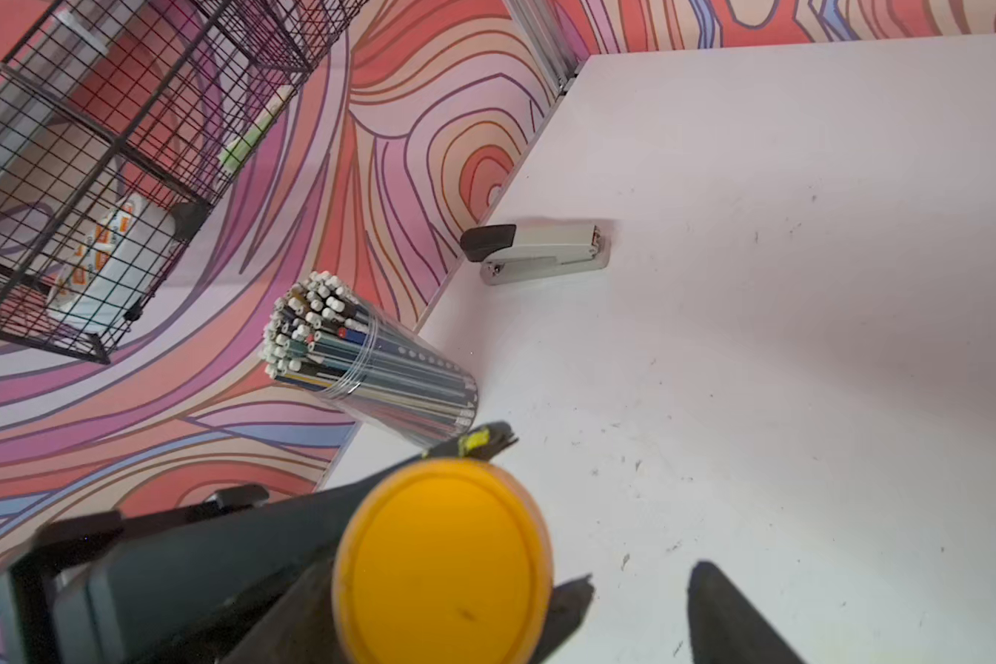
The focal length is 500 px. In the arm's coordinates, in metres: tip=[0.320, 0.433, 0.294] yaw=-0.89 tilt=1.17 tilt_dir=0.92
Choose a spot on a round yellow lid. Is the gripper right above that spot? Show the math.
Round yellow lid: pixel (440, 584)
Going straight down, the gripper lands at: (519, 591)
Offset right in the image ≈ 0.002 m
Offset up in the image ≈ -0.003 m
Image right, in the arm's axes = (cos(yaw), sin(yaw)) = (cos(-0.89), sin(-0.89)) = (0.629, -0.777)
Image up, in the arm's axes = (-sin(yaw), cos(yaw)) = (0.777, 0.629)
Move = offset right × image right + offset up × image up = 0.002 × (0.629, -0.777) + (-0.003) × (0.777, 0.629) = (-0.001, -0.003) m
Target = tip + move = (0.320, 0.433) + (-0.001, -0.003) = (0.319, 0.430) m
Length of the move = √((-0.001)² + (-0.003)²) = 0.003 m
Lined up (within 0.02 m)? 0.003 < 0.02, so yes
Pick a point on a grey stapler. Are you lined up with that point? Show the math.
Grey stapler: pixel (540, 250)
Going straight down, the gripper lands at: (519, 591)
Offset right in the image ≈ -0.108 m, after correcting for the viewing angle (in raw pixels, the point is right of the landing spot)
Offset up in the image ≈ 0.318 m
Image right, in the arm's axes = (cos(yaw), sin(yaw)) = (cos(-0.89), sin(-0.89)) = (0.629, -0.777)
Image up, in the arm's axes = (-sin(yaw), cos(yaw)) = (0.777, 0.629)
Move = offset right × image right + offset up × image up = -0.108 × (0.629, -0.777) + 0.318 × (0.777, 0.629) = (0.179, 0.284) m
Target = tip + move = (0.320, 0.433) + (0.179, 0.284) = (0.499, 0.717) m
Length of the move = √(0.179² + 0.284²) = 0.336 m
Lined up (within 0.02 m)? 0.336 ≥ 0.02, so no
